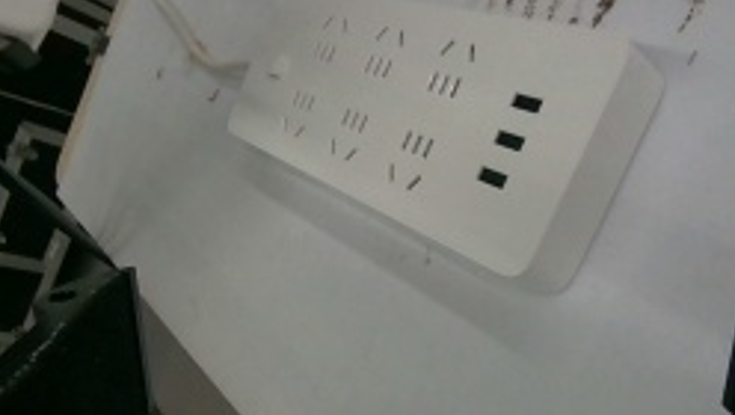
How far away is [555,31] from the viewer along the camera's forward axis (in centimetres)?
22.5

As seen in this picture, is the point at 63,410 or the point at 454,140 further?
the point at 454,140

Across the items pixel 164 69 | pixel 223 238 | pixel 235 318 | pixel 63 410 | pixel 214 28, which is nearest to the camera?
pixel 63 410

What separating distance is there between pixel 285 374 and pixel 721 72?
0.226 m

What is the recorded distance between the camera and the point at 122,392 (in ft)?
0.291

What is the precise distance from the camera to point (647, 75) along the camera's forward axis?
0.696ft

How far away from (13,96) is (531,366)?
2.036m

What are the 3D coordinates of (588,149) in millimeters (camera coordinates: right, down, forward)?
(70, -18, 205)

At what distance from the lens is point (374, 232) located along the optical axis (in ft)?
0.985

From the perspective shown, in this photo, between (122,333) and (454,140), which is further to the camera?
(454,140)

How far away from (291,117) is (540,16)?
0.125 metres

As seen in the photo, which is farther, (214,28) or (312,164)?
(214,28)

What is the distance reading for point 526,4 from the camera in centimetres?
27.5

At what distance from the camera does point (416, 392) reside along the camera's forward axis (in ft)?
0.847

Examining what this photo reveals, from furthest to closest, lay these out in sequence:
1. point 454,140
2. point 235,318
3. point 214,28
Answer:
1. point 214,28
2. point 235,318
3. point 454,140

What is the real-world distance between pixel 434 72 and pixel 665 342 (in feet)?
0.434

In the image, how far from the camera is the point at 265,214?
36.3cm

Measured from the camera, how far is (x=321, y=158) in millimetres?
296

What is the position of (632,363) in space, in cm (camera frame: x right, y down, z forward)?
(8.5, 5.0, 20.3)

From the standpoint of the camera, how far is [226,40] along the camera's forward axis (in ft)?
1.476

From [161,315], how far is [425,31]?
0.842 ft

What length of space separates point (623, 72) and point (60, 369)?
184mm

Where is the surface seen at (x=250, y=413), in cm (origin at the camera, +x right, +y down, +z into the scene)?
(-6.1, 10.7, 32.7)
